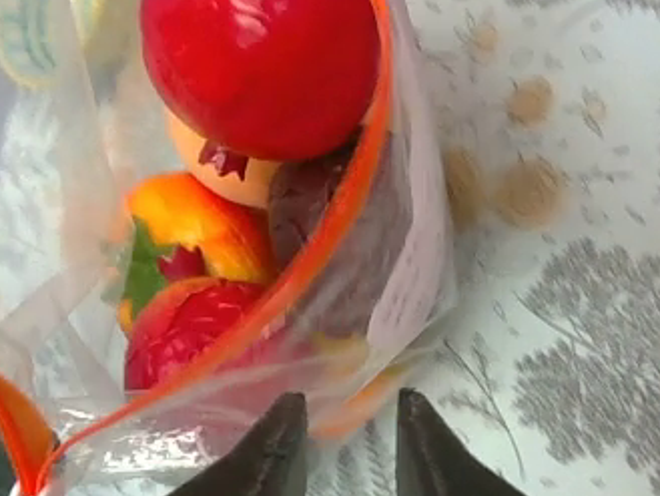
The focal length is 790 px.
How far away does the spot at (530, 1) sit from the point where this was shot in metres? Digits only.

0.341

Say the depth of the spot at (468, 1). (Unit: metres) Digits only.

0.361

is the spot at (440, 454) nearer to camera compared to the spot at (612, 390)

yes

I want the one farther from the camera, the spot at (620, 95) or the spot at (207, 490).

spot at (620, 95)

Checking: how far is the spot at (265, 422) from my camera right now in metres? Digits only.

0.123

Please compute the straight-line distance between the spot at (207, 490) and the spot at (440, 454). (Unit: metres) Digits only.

0.032

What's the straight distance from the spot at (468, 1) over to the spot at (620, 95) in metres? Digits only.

0.087

